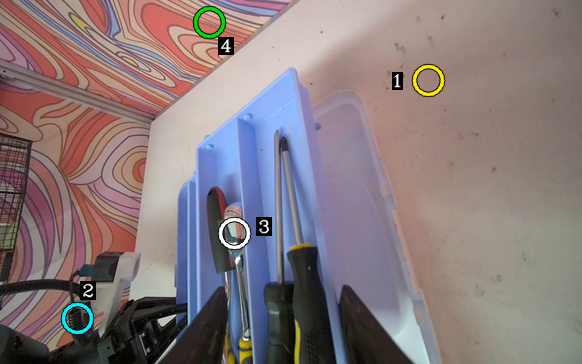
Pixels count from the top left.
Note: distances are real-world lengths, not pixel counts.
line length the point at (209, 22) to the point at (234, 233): 44.6 cm.
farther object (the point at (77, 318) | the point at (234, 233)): The point at (77, 318).
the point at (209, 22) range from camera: 41.6 cm.
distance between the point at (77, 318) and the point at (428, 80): 44.9 cm.
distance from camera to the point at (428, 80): 19.3 cm.
